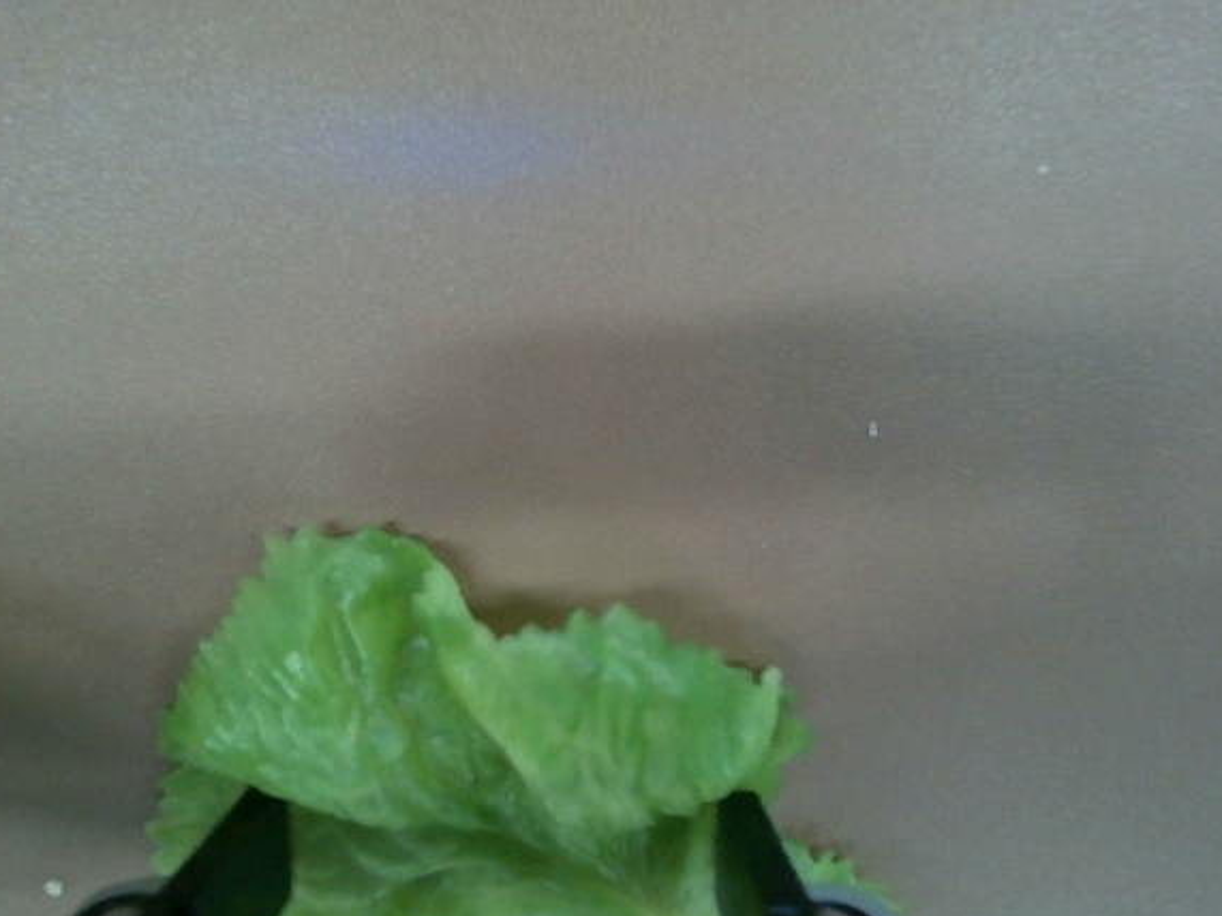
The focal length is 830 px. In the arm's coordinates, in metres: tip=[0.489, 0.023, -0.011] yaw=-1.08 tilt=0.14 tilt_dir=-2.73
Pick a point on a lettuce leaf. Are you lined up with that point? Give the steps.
Lettuce leaf: at (501, 797)
Going straight down, the gripper lands at: (507, 819)
Error right in the picture ≈ 0.001 m
Error up in the picture ≈ 0.017 m
Picture right, in the arm's axes = (cos(yaw), sin(yaw)) = (cos(-1.08), sin(-1.08)) = (0.471, -0.882)
Picture up, in the arm's axes = (-sin(yaw), cos(yaw)) = (0.882, 0.471)
Move = error right × picture right + error up × picture up = 0.001 × (0.471, -0.882) + 0.017 × (0.882, 0.471) = (0.015, 0.007) m
Target = tip + move = (0.489, 0.023) + (0.015, 0.007) = (0.504, 0.030) m
Length of the move = √(0.015² + 0.007²) = 0.017 m
Lined up (within 0.02 m)? 0.017 < 0.02, so yes
